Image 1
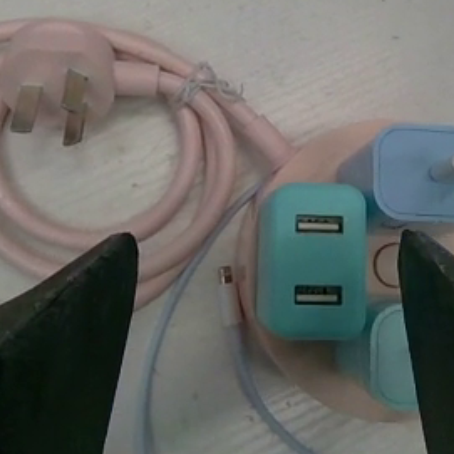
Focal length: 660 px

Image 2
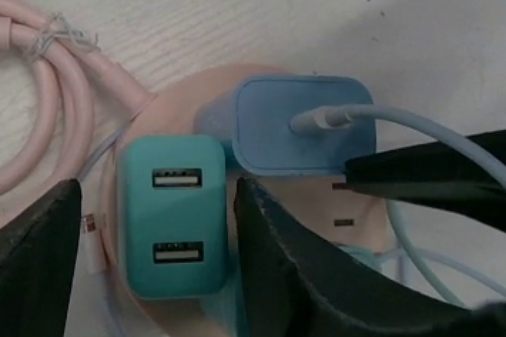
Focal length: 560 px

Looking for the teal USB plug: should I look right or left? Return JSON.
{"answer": "left"}
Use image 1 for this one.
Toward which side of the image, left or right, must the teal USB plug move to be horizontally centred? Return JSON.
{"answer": "left"}
